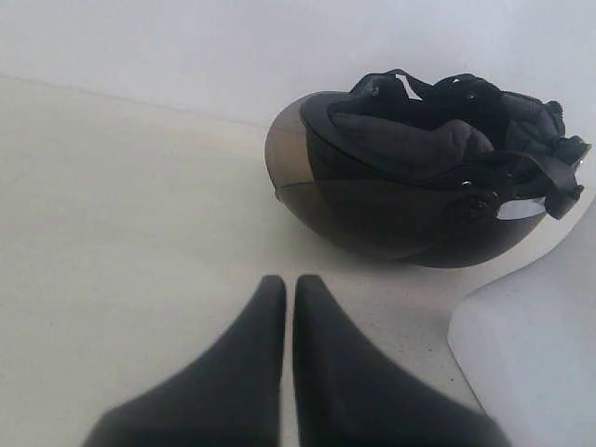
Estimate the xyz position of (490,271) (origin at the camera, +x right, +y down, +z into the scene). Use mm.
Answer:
(215, 76, 513)

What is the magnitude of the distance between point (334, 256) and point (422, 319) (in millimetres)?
98

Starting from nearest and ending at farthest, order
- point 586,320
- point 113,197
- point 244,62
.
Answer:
1. point 586,320
2. point 113,197
3. point 244,62

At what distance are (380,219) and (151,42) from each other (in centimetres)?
40.0

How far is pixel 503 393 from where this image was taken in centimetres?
32.6

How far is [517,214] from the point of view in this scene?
0.382 meters

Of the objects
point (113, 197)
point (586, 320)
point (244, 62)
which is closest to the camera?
point (586, 320)

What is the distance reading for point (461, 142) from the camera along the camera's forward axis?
36.0 cm

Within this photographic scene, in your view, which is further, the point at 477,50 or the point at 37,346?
the point at 477,50

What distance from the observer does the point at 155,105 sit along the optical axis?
0.643m

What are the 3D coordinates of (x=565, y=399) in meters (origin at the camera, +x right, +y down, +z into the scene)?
(0.169, 0.124, 0.291)

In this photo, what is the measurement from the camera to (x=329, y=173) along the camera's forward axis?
0.376 meters

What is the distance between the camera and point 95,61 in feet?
1.968

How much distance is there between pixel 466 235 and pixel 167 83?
44.0 cm

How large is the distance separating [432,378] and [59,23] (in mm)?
571

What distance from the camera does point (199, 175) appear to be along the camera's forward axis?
51.7cm

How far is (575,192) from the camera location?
1.251 feet

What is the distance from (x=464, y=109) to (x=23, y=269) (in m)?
0.460

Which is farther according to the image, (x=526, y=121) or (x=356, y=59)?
(x=356, y=59)

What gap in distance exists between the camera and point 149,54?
0.599 meters

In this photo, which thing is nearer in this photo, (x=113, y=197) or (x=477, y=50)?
(x=113, y=197)

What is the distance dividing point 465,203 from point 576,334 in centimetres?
11.4

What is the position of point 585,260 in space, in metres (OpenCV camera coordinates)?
(0.192, 0.038, 0.307)
